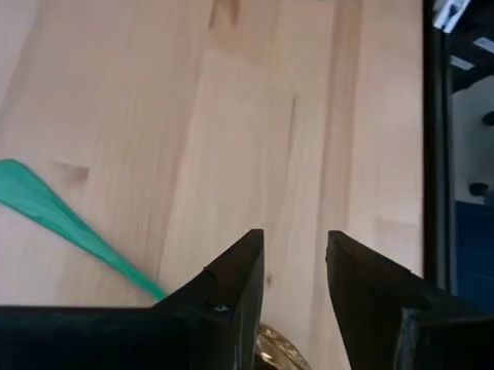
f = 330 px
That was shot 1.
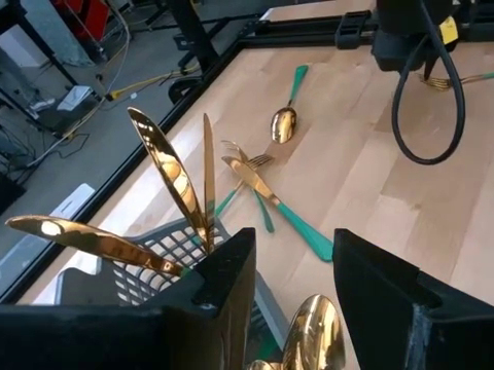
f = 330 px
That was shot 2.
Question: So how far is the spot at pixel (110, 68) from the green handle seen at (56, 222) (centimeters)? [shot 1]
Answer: 9.2

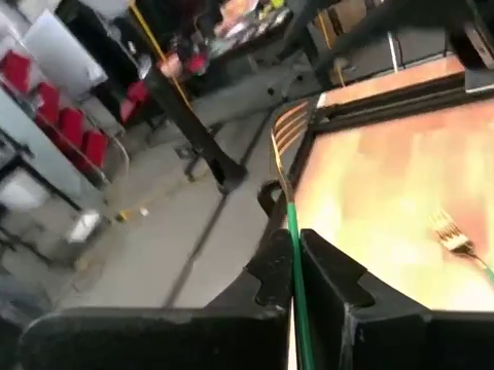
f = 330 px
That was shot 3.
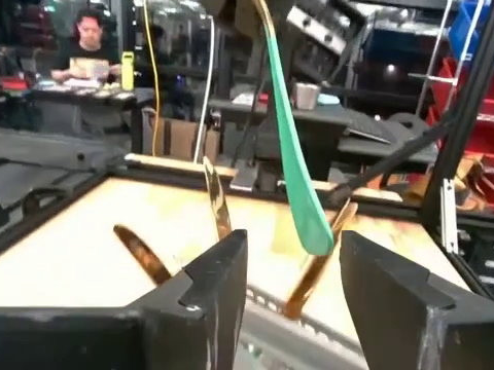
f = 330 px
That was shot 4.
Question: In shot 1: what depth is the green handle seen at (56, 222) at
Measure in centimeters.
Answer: 16.5

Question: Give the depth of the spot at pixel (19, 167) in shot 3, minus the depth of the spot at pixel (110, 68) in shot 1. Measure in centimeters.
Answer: 258.8

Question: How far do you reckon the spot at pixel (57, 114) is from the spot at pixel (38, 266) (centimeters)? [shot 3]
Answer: 161.4

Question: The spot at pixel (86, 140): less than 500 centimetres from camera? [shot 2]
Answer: yes

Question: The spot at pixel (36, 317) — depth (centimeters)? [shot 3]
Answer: 268.1

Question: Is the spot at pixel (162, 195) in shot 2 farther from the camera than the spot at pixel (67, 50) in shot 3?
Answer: no

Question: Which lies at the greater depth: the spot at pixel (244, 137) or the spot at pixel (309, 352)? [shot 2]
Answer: spot at pixel (244, 137)

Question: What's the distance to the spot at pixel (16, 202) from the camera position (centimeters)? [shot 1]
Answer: 16.1

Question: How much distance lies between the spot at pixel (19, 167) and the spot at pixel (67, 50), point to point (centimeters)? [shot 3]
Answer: 159.8

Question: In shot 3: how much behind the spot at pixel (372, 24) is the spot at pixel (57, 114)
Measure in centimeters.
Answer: 347.1

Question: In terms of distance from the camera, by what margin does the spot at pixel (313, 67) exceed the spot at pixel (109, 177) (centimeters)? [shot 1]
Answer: 6.4

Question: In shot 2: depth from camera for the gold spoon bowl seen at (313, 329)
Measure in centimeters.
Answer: 16.9

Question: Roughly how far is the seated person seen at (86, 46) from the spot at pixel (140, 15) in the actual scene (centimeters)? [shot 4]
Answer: 74.6

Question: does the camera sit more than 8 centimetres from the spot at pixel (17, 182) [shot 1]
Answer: yes

